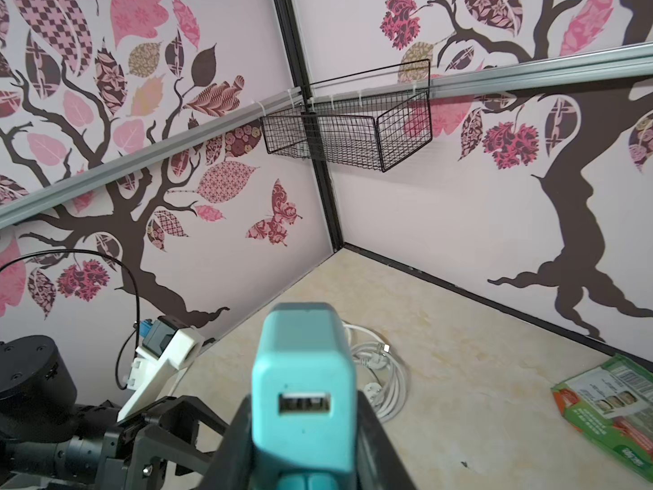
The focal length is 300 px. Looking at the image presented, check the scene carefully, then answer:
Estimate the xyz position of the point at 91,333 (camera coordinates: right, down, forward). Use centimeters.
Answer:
(-51.0, 17.7, 62.0)

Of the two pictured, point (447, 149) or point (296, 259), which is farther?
point (296, 259)

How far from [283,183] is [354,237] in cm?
28.3

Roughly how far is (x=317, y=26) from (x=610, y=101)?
0.56m

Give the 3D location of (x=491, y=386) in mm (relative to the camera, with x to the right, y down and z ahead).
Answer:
(268, 216, 528)

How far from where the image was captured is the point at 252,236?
0.82 m

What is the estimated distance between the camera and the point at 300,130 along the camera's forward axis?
2.604 ft

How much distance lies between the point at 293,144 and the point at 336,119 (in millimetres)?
121

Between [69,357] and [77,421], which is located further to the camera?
[69,357]

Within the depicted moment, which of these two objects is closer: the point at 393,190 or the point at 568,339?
the point at 568,339

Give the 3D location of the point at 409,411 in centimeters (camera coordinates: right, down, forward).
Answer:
(13.4, 25.6, 51.9)

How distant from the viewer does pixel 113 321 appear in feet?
2.12

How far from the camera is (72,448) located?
0.25 meters

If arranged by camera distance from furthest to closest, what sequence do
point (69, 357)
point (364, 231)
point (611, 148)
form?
point (364, 231), point (69, 357), point (611, 148)

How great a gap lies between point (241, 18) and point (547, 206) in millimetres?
716

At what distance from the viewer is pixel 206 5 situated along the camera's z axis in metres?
0.61

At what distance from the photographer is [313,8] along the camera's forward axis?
2.207 ft

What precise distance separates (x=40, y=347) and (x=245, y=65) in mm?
660

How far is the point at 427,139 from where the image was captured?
57.3cm

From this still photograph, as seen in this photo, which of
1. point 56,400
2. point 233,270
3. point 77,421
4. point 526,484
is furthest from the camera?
point 233,270

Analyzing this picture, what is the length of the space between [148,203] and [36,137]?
20.8cm

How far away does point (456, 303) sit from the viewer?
0.69 meters

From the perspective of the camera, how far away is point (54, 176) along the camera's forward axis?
0.52 m
